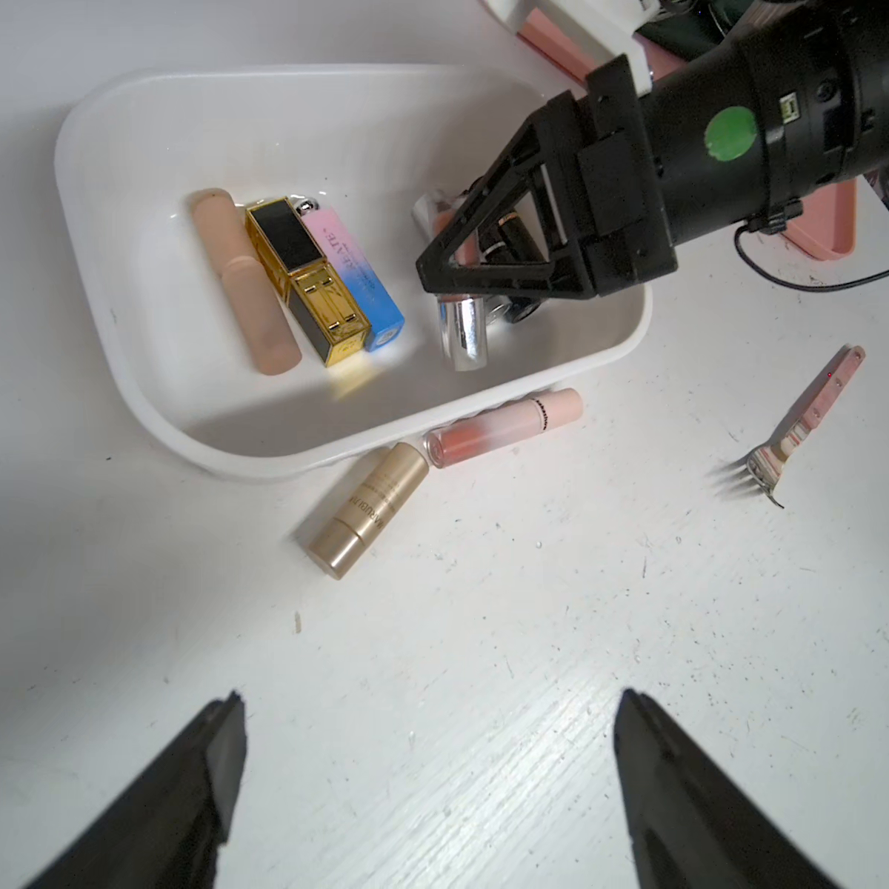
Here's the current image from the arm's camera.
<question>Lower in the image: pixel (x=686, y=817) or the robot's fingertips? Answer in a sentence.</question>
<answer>Pixel (x=686, y=817) is lower in the image.</answer>
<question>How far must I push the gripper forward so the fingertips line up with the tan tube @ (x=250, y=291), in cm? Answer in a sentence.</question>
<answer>The along-axis distance from the fingertips to the tan tube @ (x=250, y=291) works out to 17.5 cm.</answer>
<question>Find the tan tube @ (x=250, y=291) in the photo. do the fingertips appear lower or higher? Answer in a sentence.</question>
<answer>In the photo, the fingertips appear lower than the tan tube @ (x=250, y=291).</answer>
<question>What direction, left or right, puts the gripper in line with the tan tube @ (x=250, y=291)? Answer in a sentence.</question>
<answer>Aligning the TCP with the tan tube @ (x=250, y=291) requires a shift to the left.</answer>
